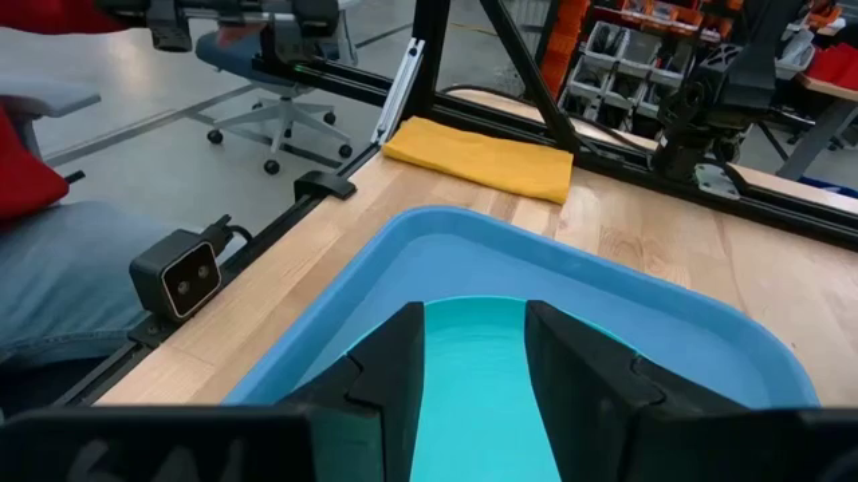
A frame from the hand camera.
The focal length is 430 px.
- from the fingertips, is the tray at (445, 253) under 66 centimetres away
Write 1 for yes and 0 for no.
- 1
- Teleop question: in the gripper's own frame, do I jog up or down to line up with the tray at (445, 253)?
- down
